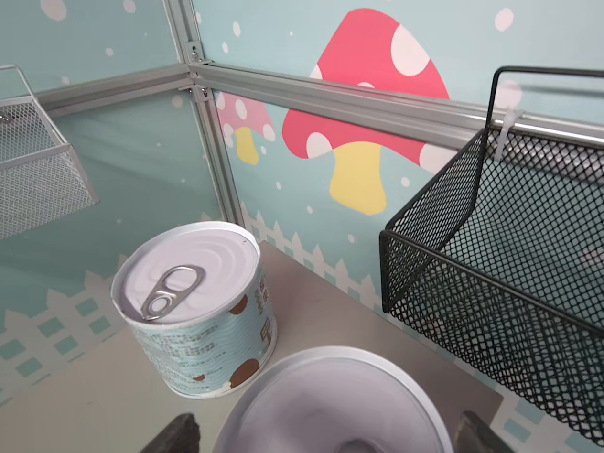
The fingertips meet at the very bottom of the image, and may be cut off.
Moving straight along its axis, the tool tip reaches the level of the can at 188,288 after 7cm.
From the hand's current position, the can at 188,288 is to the left.
